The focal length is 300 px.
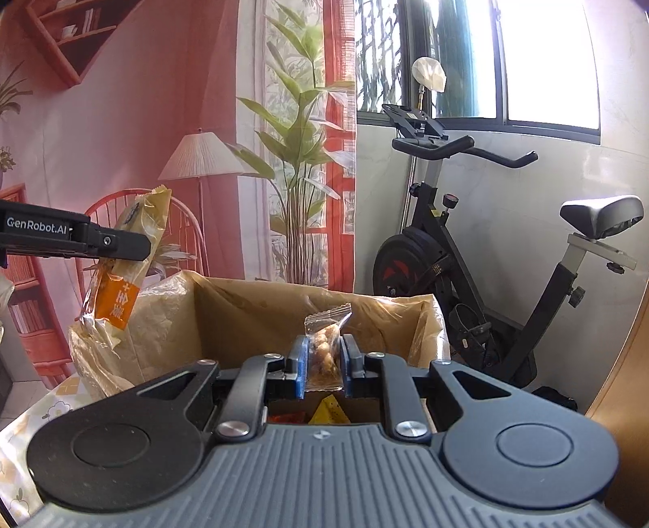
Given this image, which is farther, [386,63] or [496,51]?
[386,63]

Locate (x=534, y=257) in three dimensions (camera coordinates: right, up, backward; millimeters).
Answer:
(759, 37, -887)

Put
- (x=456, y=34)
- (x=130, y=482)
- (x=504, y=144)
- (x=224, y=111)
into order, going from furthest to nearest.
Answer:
1. (x=456, y=34)
2. (x=504, y=144)
3. (x=224, y=111)
4. (x=130, y=482)

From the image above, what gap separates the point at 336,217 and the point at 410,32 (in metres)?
1.253

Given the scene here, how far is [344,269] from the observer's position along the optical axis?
1.057 m

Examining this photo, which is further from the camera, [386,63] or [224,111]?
[386,63]

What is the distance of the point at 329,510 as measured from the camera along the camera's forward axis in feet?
0.118

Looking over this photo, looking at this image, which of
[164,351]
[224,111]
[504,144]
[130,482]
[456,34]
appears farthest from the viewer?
[456,34]

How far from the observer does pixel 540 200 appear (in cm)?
82.1

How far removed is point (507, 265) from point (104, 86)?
145.2 cm

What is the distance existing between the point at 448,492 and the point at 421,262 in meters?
1.086

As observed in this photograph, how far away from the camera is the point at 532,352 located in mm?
736

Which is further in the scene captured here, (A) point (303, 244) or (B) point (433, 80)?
(B) point (433, 80)

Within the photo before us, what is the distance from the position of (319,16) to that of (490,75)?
84.6cm

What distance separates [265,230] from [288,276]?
17.3 centimetres

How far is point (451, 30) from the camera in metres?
1.119

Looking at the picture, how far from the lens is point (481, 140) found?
1.004m

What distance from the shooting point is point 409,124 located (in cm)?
93.7

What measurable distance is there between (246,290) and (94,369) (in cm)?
19.5

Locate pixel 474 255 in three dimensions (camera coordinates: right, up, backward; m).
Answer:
(0.648, 0.052, -1.168)

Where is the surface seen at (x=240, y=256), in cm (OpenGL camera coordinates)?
(-24.1, 3.5, -88.0)

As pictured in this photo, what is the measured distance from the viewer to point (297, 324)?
318 millimetres

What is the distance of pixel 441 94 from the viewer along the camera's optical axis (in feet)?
4.337
